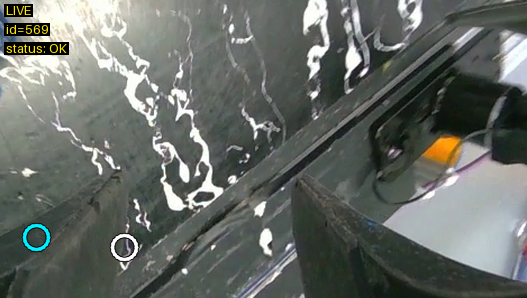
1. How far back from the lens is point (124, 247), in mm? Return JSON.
{"result_mm": 303}
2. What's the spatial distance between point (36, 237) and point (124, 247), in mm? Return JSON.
{"result_mm": 224}
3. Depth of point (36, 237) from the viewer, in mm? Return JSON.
{"result_mm": 89}
